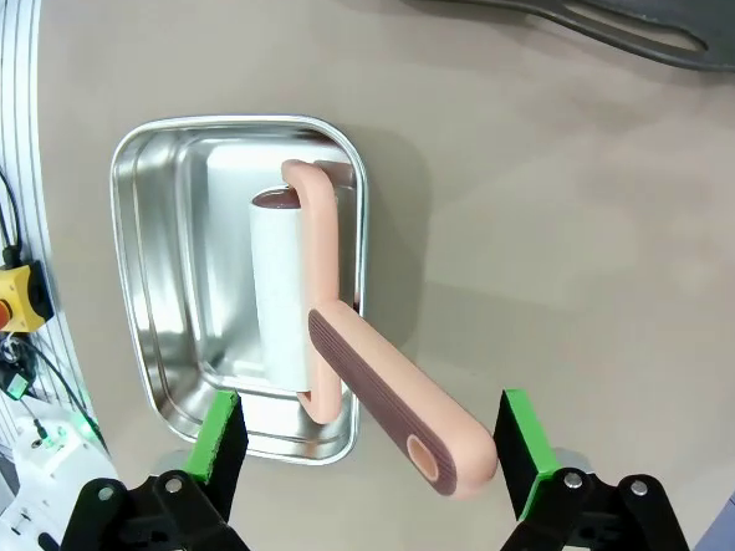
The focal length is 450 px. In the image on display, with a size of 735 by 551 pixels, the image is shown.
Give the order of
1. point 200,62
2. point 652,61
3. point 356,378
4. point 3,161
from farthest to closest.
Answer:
point 3,161 > point 200,62 > point 652,61 > point 356,378

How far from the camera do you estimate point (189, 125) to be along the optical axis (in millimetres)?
181

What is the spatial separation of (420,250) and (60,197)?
9.87 inches

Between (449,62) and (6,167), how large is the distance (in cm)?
53.9

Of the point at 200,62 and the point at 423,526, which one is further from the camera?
the point at 423,526

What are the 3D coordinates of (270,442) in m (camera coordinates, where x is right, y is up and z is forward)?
(-0.057, -0.097, 0.250)

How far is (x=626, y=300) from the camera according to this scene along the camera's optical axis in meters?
0.238

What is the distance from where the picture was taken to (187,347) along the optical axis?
0.896 feet

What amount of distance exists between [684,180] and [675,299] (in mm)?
73

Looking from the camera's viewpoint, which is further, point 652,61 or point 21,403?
point 21,403

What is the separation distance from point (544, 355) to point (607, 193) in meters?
0.104

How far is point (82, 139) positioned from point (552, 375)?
34.0cm

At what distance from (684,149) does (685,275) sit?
3.00 inches

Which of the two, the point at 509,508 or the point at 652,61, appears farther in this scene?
the point at 509,508

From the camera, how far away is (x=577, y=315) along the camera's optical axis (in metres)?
0.246

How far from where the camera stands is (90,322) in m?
0.300

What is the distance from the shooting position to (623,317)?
0.795ft

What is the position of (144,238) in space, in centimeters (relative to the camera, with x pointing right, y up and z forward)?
(-12.0, 2.1, 22.4)

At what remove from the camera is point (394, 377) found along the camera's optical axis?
0.145 metres

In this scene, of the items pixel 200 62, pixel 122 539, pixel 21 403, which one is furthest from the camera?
pixel 21 403

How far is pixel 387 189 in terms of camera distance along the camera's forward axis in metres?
0.237

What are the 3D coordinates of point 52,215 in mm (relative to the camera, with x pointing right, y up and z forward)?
(-228, 45, 271)

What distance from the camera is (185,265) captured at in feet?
0.853
